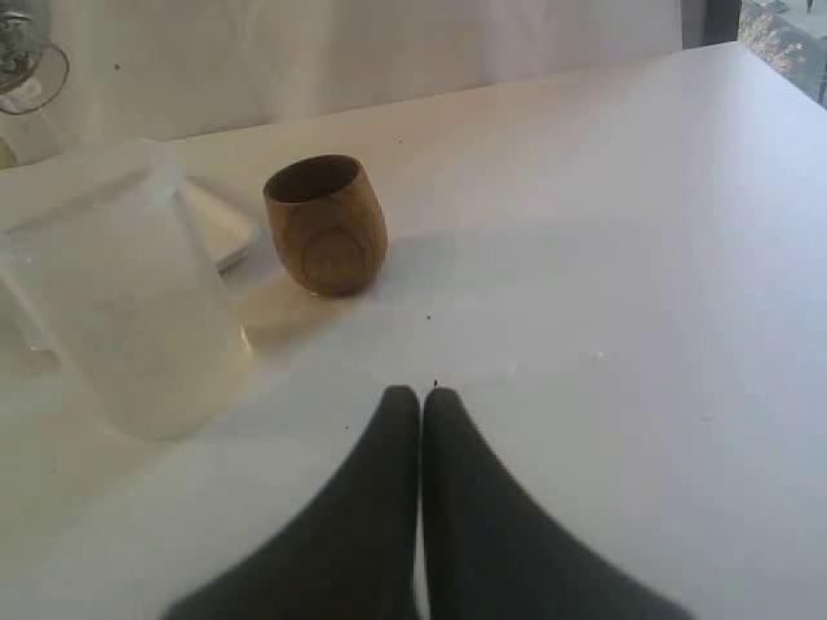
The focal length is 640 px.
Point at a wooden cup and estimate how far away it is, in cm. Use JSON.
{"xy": [326, 222], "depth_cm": 42.3}
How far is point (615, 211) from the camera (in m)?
0.49
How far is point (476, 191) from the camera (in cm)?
56.2
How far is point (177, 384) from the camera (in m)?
0.37
